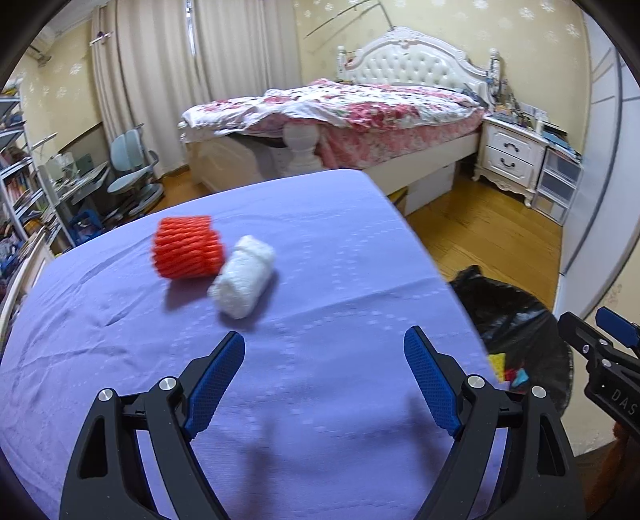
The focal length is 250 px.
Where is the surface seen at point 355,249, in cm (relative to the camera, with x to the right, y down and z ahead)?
(3.1, -1.8, 22.2)

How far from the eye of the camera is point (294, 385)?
140 mm

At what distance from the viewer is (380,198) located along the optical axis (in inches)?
11.19

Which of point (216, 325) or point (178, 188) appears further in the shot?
point (178, 188)

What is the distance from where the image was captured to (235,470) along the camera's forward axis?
0.100 metres

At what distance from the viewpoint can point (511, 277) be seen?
89.7 centimetres

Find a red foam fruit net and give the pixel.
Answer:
(186,248)

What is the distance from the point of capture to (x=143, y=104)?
156.7cm

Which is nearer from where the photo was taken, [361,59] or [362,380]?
[362,380]

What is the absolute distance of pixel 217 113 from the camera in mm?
933

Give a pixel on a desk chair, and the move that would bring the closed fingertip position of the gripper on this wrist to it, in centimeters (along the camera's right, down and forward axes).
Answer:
[132, 168], offset (-179.9, -99.9, 153.8)

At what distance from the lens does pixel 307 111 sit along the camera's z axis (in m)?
0.502

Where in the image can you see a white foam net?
[243,275]

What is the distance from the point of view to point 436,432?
0.345 feet

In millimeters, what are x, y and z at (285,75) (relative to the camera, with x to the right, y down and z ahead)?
(-464, -2468, 2375)

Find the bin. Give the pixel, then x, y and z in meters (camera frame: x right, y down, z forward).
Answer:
(516,320), at (0.330, 0.086, 0.311)

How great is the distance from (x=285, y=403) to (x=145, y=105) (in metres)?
2.900

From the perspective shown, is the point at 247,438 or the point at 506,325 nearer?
the point at 247,438

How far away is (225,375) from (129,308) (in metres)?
0.193

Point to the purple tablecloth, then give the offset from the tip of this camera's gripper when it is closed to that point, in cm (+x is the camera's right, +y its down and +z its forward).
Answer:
[320,248], offset (-0.1, -5.5, 9.9)

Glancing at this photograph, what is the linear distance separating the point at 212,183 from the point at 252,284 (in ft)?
5.799

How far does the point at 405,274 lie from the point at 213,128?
111.1 centimetres
